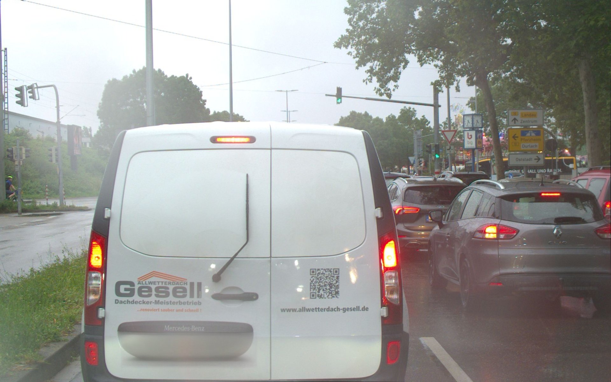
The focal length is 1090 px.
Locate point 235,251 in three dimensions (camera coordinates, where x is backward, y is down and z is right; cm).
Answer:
(-548, 32, -34)

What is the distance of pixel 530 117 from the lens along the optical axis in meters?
43.5

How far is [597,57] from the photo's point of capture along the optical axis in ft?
107

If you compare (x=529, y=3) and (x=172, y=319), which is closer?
(x=172, y=319)

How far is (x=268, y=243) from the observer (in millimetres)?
5465

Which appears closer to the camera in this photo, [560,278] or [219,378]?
[219,378]

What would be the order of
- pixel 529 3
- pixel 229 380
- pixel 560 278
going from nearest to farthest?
pixel 229 380
pixel 560 278
pixel 529 3

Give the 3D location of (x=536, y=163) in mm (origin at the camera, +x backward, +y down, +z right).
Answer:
(-43492, -953, 9298)

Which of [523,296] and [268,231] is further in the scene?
[523,296]

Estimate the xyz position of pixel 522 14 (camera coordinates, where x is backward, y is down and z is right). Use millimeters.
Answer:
(-37843, -5939, 7587)

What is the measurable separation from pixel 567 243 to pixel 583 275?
0.36 m

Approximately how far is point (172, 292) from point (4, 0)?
164 ft

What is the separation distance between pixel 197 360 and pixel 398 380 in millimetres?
1017

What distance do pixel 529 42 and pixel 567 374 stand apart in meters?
28.2

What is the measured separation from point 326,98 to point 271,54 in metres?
0.36

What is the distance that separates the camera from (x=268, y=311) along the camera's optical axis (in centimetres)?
548

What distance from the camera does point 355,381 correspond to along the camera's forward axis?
549 centimetres

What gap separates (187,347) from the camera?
5459 mm

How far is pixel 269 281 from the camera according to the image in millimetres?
5468

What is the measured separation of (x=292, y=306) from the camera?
17.9ft

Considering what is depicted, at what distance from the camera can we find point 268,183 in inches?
217

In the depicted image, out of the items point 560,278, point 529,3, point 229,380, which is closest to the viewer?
point 229,380

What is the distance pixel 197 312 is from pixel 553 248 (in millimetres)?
6660
